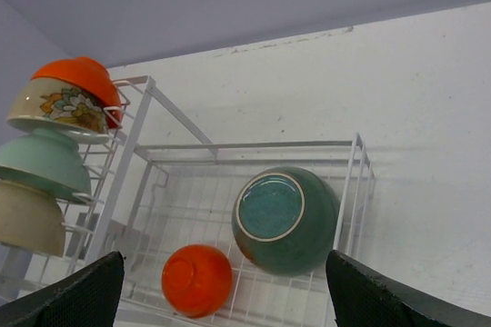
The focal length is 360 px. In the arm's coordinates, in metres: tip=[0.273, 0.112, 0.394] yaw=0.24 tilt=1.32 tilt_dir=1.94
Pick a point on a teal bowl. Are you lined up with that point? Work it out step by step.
Teal bowl: at (287, 219)
Where the gripper would land if lowered vertically: (369, 326)
Gap right in the image ≈ -0.060 m
Gap up in the image ≈ 0.120 m
Image right, in the arm's axes = (cos(yaw), sin(yaw)) = (cos(0.24), sin(0.24)) = (0.971, 0.238)
Image up, in the arm's axes = (-sin(yaw), cos(yaw)) = (-0.238, 0.971)
Move = gap right · image right + gap up · image up = -0.060 · (0.971, 0.238) + 0.120 · (-0.238, 0.971) = (-0.087, 0.102) m
Goal = tip + move = (0.273, 0.112) + (-0.087, 0.102) = (0.186, 0.214) m
Length of the move = √((-0.087)² + 0.102²) = 0.134 m
Lined up (within 0.02 m)? 0.134 ≥ 0.02, so no
